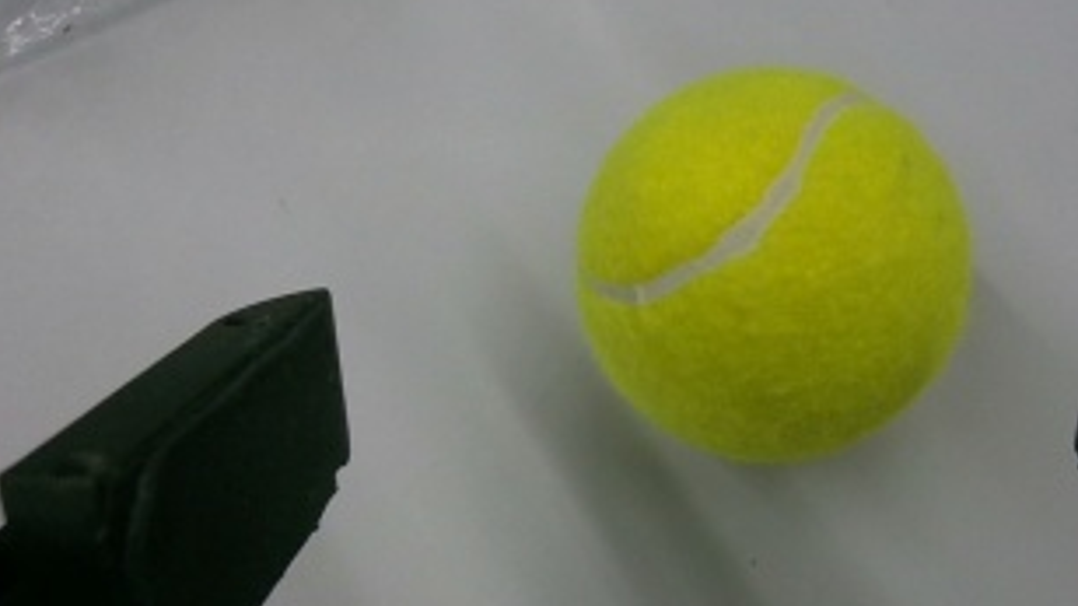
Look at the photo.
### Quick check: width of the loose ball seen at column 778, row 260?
~5.9 cm

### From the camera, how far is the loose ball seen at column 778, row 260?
~10.1 cm

